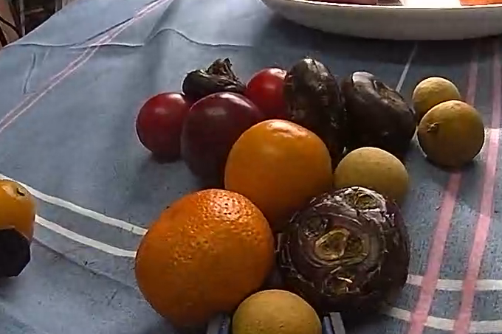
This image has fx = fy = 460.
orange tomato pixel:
279,163
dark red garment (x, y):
not in this picture
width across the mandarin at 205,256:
43 millimeters
